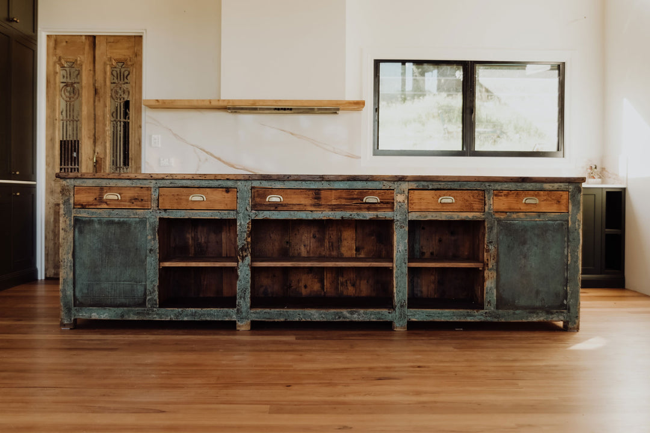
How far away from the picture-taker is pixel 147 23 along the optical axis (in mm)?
4383

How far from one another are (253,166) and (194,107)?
716mm

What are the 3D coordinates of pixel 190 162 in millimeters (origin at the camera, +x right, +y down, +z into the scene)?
(-1201, -486, 4223)

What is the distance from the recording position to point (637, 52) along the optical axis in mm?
4035

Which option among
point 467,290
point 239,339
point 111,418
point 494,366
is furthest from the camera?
point 467,290

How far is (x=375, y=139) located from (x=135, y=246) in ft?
8.28

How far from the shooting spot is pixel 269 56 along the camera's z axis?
4004 mm

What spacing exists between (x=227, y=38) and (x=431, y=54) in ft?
6.13

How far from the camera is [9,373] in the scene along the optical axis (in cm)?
199

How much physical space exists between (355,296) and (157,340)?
1225 millimetres

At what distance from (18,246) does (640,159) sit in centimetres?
545

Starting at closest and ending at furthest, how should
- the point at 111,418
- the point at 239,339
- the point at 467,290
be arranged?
the point at 111,418 → the point at 239,339 → the point at 467,290

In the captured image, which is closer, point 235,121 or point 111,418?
point 111,418

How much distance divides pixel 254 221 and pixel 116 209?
817mm

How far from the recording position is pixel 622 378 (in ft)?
6.59

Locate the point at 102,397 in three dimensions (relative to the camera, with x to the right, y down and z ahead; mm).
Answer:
(-825, 671, 1754)

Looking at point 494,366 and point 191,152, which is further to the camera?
point 191,152

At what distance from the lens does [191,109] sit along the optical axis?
418 centimetres

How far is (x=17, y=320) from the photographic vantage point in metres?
2.90

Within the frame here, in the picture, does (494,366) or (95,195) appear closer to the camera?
(494,366)

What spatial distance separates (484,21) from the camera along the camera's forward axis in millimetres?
4422

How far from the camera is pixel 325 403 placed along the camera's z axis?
1.71 m

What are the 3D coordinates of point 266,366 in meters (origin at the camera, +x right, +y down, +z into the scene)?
(-0.26, 0.67, 2.11)
